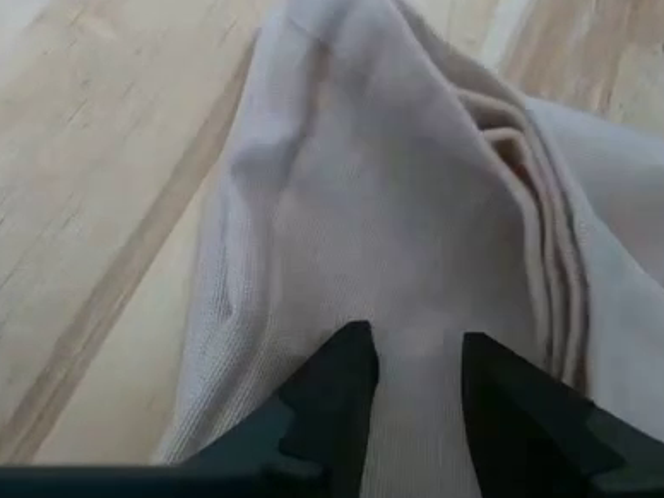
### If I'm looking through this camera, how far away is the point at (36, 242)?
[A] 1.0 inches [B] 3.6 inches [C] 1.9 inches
[B] 3.6 inches

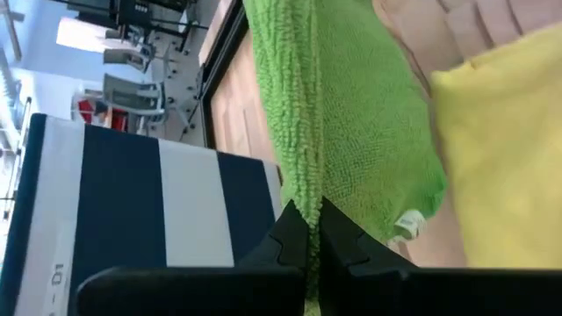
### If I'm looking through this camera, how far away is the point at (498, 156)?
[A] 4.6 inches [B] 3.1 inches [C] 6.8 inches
[C] 6.8 inches

